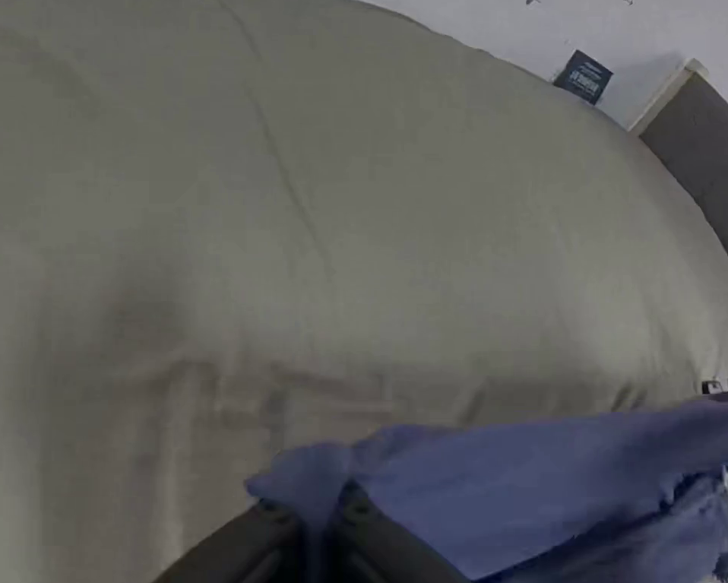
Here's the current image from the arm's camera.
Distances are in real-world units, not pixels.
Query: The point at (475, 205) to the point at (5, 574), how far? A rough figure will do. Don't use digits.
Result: fifty-four centimetres
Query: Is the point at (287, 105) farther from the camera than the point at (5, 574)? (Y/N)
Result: Y
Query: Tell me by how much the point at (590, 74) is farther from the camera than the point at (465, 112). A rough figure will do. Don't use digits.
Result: forty-four centimetres
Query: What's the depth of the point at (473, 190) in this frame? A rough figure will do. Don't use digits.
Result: fifty-one centimetres
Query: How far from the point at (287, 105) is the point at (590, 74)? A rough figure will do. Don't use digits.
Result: one hundred eight centimetres
